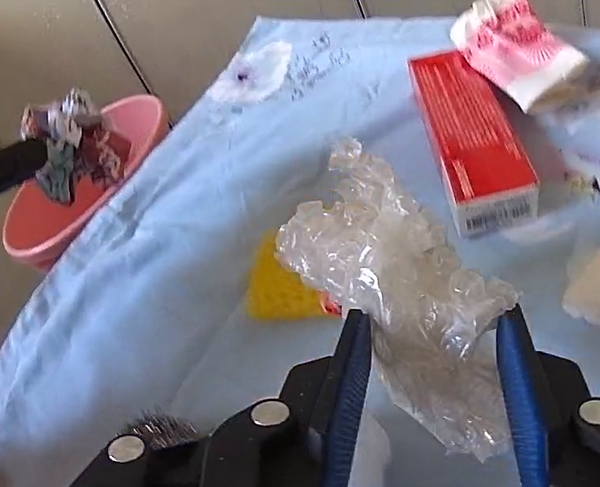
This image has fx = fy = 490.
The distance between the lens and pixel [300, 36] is 42.9 cm.
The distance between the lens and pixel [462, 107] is 25.0 cm.
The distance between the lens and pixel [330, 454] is 7.9 cm.
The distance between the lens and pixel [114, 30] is 73.7 cm.
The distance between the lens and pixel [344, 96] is 34.9 cm.
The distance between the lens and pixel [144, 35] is 74.7 cm.
